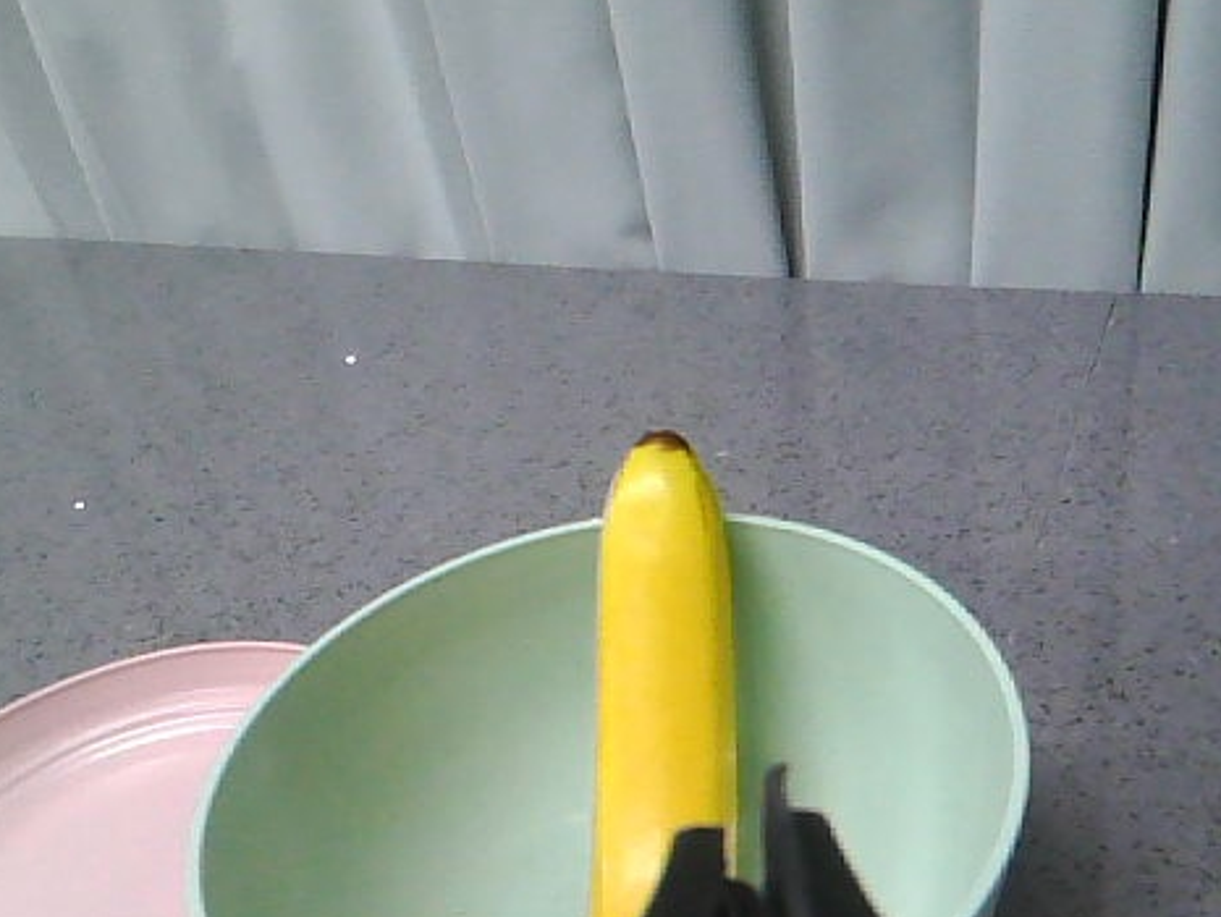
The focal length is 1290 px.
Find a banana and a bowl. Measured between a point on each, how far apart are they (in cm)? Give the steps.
Banana: pixel (664, 679), depth ~ 34.9 cm
Bowl: pixel (375, 837), depth ~ 36.5 cm
Offset across the image ~ 9.4 cm
Depth offset = 36.5 - 34.9 = 1.6 cm
Straight-line distance = sqrt(offset across the image**2 + depth offset**2) = sqrt(9.4**2 + 1.6**2) = 9.5 cm
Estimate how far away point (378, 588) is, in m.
0.550
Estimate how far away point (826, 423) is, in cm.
62.6
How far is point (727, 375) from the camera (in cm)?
67.4
